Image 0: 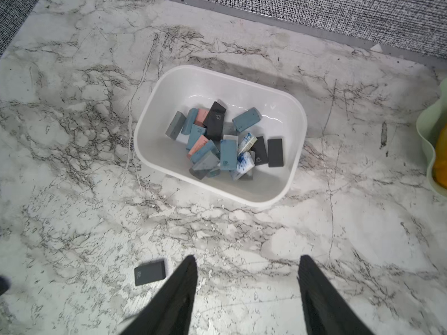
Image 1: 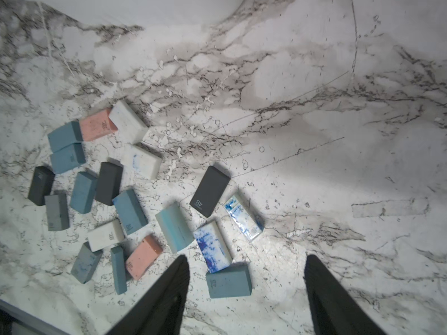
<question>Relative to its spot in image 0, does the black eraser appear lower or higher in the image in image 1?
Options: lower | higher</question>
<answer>higher</answer>
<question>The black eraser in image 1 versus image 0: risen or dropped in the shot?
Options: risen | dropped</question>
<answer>risen</answer>
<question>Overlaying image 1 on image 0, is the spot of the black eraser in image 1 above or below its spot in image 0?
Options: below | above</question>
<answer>above</answer>
